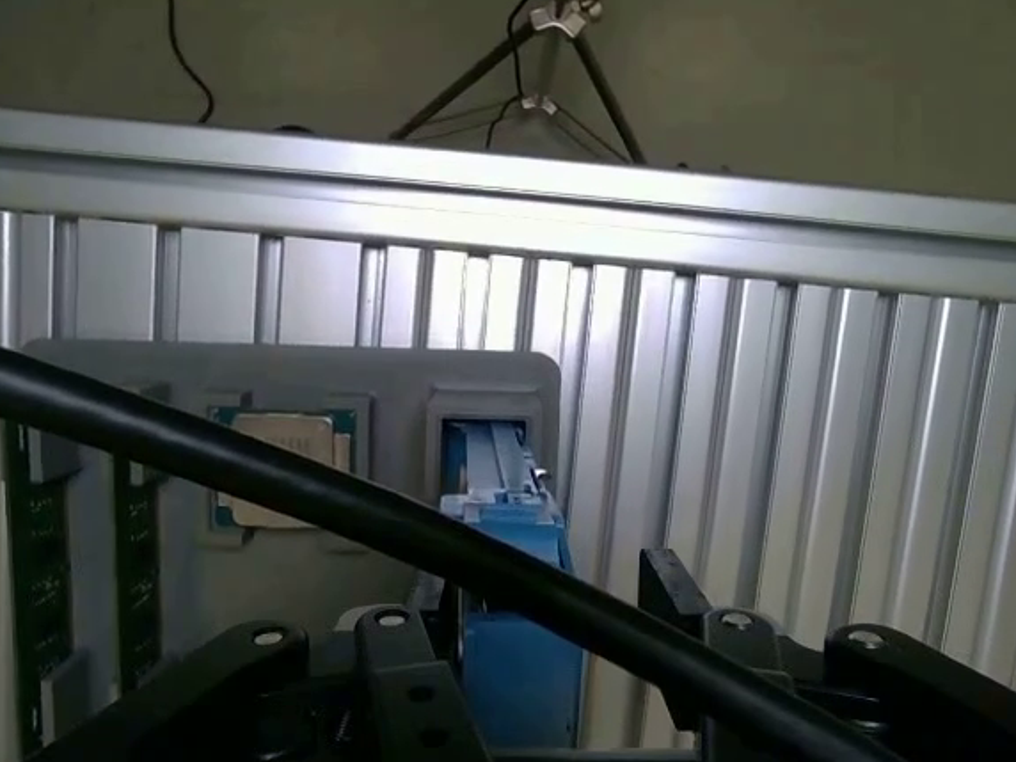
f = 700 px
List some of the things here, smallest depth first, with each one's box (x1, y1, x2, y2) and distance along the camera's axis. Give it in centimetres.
green ram module: [2, 423, 73, 755], 25.1 cm
green ram module: [112, 458, 162, 695], 25.6 cm

